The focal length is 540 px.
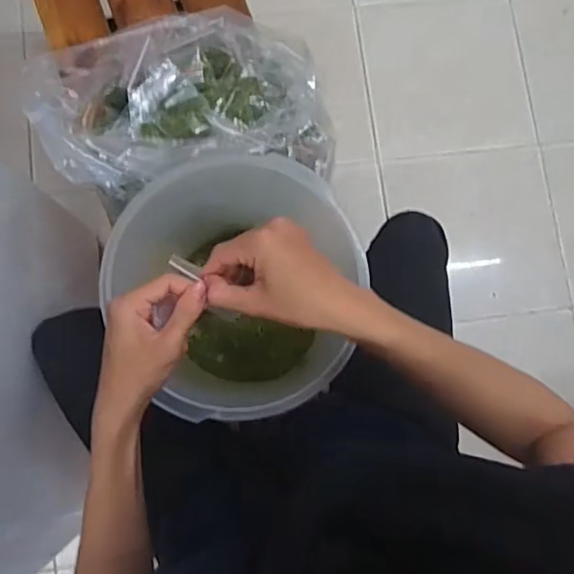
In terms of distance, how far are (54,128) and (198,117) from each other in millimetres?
178

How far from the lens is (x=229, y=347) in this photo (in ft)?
2.393

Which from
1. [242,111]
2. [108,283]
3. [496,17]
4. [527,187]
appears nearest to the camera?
[108,283]

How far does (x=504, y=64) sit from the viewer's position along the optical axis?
4.581 feet

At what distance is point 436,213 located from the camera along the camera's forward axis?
127.8cm

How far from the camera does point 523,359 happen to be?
1246 mm

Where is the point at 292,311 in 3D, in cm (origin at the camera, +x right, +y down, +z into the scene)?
(0.4, 1.8, 38.3)

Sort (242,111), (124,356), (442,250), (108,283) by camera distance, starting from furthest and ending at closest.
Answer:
(442,250)
(242,111)
(108,283)
(124,356)

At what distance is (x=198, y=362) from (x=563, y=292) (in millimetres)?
902

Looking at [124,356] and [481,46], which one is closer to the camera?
[124,356]

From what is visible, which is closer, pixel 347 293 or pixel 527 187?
pixel 347 293

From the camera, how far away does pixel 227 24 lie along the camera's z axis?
644mm

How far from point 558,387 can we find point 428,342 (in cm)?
98.7

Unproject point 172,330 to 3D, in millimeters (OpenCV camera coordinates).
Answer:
(-85, 33, 401)

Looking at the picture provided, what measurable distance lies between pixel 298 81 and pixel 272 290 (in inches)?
12.59

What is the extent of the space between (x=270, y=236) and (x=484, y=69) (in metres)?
1.338

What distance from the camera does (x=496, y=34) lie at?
4.631ft

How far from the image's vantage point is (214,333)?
73.9 centimetres

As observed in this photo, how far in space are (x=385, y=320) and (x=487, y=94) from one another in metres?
1.280

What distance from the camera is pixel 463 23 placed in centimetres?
148.8

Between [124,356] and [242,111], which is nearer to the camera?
[124,356]

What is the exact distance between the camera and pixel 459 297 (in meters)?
1.283

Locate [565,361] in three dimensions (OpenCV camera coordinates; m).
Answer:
(0.641, 0.172, 1.234)
